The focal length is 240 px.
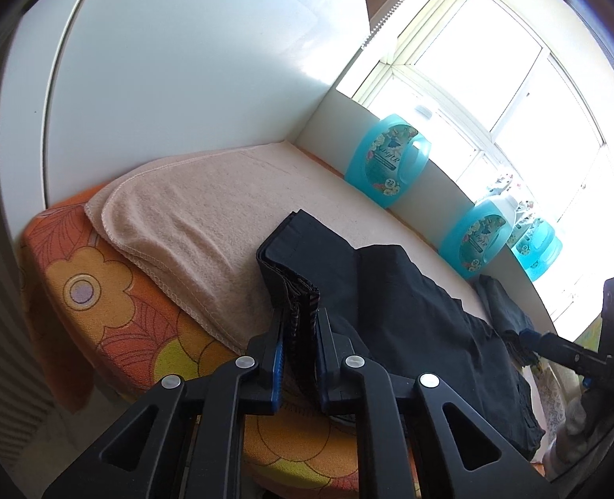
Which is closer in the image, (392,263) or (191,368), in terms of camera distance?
(191,368)

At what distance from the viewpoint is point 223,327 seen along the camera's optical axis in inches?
4.56

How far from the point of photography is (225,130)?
0.27m

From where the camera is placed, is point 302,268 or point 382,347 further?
point 302,268

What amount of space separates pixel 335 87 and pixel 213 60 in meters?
0.42

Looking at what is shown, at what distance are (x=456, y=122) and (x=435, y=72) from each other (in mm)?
277

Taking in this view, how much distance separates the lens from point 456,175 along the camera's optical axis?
3.539 ft

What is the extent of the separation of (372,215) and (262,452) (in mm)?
403

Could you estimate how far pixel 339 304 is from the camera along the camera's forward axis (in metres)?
0.17

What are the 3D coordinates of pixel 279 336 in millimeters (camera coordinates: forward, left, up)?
(95, 11, -35)

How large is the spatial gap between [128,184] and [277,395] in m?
0.17

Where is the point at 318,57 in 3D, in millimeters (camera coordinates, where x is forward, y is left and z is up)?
(318, -22, 326)

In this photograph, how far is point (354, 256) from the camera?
233 millimetres

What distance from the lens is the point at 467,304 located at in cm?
41.7

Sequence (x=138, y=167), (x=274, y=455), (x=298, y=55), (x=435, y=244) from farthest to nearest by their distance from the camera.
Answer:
1. (x=435, y=244)
2. (x=298, y=55)
3. (x=138, y=167)
4. (x=274, y=455)

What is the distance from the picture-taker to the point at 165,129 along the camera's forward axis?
0.573 feet

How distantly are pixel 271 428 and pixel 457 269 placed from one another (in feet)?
1.98

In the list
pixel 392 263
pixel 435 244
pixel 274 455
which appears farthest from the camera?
pixel 435 244

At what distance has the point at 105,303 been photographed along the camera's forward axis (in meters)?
0.09

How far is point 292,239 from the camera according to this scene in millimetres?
202

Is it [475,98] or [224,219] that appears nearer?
[224,219]

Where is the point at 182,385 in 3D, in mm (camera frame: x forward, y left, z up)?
(62, 40, -44)

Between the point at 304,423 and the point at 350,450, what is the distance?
0.107 feet
